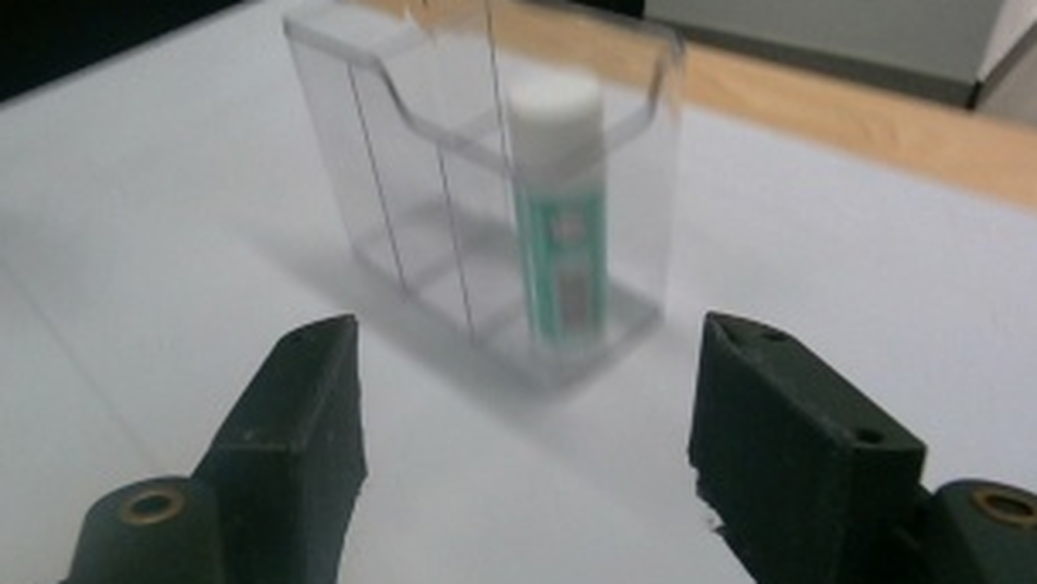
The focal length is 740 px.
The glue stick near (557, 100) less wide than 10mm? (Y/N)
N

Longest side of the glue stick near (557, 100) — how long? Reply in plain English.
In the real world, the longest dimension of the glue stick near (557, 100) is about 89mm.

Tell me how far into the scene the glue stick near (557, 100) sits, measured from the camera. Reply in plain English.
In this image, the depth of the glue stick near (557, 100) is roughly 237mm.

